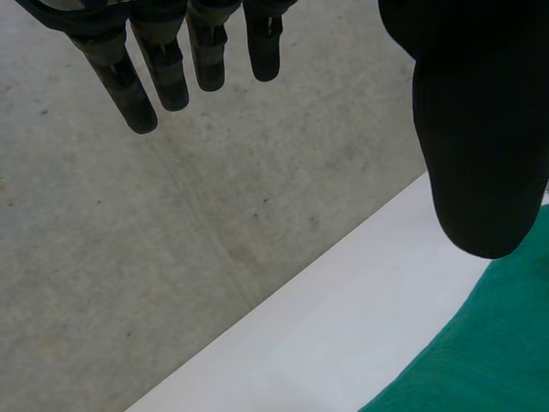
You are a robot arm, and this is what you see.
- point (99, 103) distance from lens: 590mm
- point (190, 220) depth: 632mm
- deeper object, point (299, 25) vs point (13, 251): Point (299, 25)
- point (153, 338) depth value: 579mm
